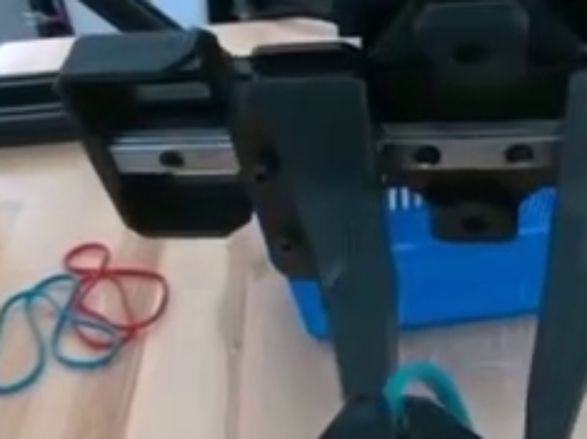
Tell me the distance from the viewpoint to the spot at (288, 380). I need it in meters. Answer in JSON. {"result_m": 0.354}
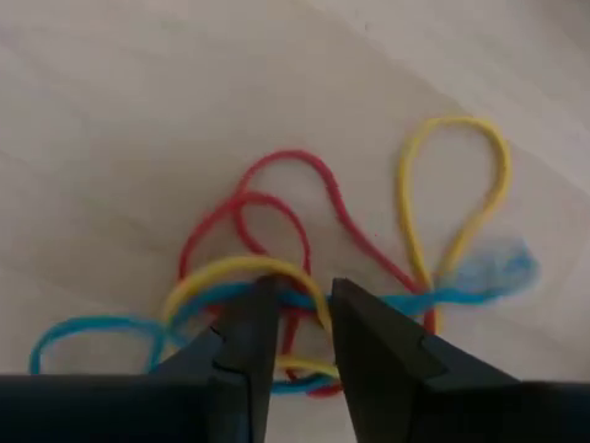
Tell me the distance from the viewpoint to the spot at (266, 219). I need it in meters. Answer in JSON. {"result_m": 0.103}
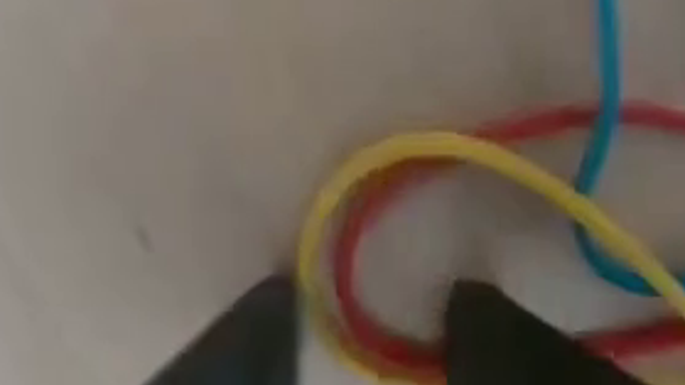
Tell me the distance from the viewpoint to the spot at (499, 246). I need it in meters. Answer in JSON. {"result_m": 0.093}
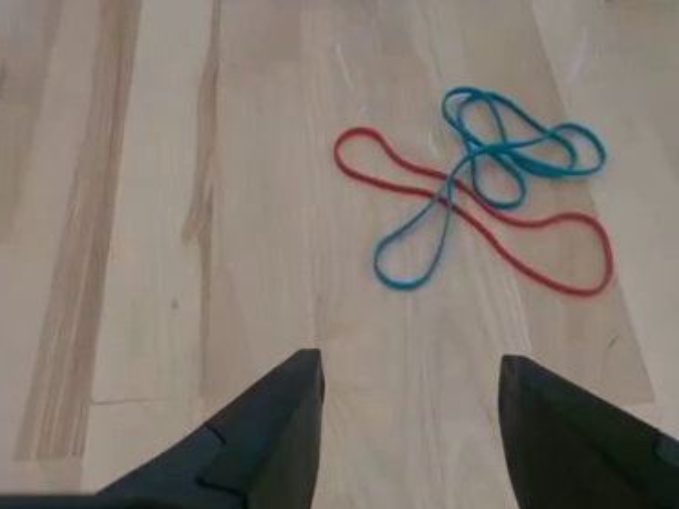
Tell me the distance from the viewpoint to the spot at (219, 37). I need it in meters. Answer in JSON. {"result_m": 0.345}
